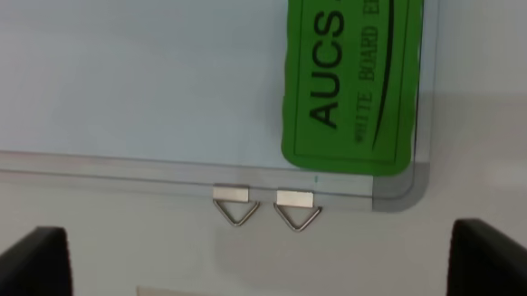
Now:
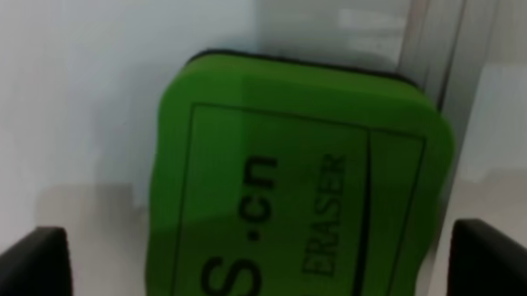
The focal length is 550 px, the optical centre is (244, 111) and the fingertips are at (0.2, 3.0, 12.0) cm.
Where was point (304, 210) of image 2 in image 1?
out of view
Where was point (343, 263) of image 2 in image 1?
[383, 5]
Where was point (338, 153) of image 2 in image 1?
out of view
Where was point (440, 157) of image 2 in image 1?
out of view
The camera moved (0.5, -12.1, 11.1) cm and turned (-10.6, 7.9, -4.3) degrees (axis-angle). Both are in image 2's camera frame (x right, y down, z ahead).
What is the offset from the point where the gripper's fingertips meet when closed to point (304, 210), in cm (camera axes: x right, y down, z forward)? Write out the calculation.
Match in image 1: out of view, so can't triangulate
Estimated depth ≈ 11.9 cm
Right of the camera = (x − centre x) × depth / focal length = (304 − 244) × 11.9 / 550 = 1.3 cm
Down from the camera = (y − centre y) × depth / focal length = (210 − 111) × 11.9 / 550 = 2.1 cm
Offset = (right, down, depth) − fingertips = (1.3, 2.1, 11.9) − (0.2, 3.0, 12.0) = (1.1, -0.9, -0.1) cm
Between the fingers? yes
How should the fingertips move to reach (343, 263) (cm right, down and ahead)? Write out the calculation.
Match in image 1: (383, 5)
Lens distortion: small
Without the rotation = (383, 5) rotated by (10.6, -7.9, 4.3) degrees = (321, -93)
Parallax in y = -93 − 263 = -356 px
Pixels from centre = -93 − 111 = -204 px
Depth = (focal length × move down − pixels from centre × move ahead) / parallax = (550 × (-12.1) − (-204) × 11.1) / (-356) = (-6655 − (-2264.4)) / (-356) = -4390.6 / (-356) = 12.3 cm
Right of the camera = (x − centre x) × depth / focal length = (343 − 244) × 12.3 / 550 = 2.2 cm
Down from the camera = (y − centre y) × depth / focal length = (263 − 111) × 12.3 / 550 = 3.4 cm
Offset = (right, down, depth) − fingertips = (2.2, 3.4, 12.3) − (0.2, 3.0, 12.0) = (2.0, 0.4, 0.3) cm
Between the fingers? yes
